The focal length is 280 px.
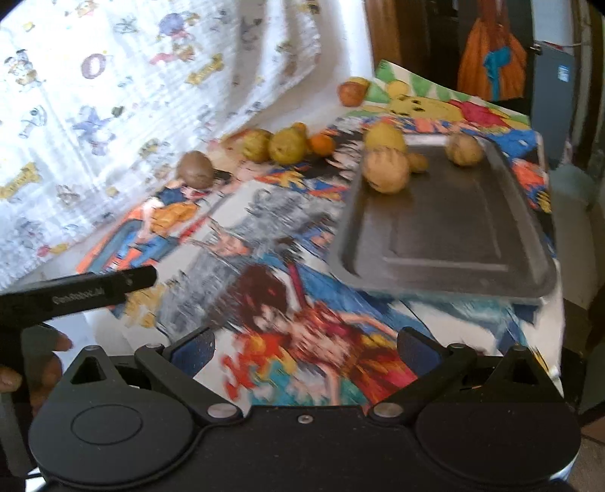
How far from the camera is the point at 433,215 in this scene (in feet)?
0.877

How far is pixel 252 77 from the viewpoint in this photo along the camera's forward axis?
1.362 feet

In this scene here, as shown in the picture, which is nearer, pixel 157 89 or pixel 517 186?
pixel 517 186

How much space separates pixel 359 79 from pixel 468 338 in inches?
24.94

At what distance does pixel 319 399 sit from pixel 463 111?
60.6 cm

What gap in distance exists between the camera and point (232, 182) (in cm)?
39.7

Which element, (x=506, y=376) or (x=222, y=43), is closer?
(x=506, y=376)

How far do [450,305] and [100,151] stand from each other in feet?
1.384

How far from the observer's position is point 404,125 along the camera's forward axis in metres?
0.427

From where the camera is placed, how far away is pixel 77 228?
0.293m

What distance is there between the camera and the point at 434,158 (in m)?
0.341

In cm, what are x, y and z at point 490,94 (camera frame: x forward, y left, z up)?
(78.8, -72.2, 65.2)

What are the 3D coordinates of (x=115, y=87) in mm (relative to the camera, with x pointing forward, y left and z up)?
(248, 242, 221)

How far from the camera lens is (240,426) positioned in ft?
0.167

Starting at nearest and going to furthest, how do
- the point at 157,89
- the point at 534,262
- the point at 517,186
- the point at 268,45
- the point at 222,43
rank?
1. the point at 534,262
2. the point at 517,186
3. the point at 157,89
4. the point at 222,43
5. the point at 268,45

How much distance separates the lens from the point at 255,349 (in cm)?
19.4

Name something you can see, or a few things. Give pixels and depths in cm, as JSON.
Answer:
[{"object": "small fruit", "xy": [416, 162], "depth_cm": 31.8}, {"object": "striped tan melon", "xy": [386, 170], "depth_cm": 27.9}, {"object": "dark metal tray", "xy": [453, 235], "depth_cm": 24.3}, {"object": "brown kiwi-like fruit", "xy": [195, 169], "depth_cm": 36.5}, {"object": "yellow fruit", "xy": [383, 135], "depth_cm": 32.5}]

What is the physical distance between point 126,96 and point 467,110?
62.9 centimetres
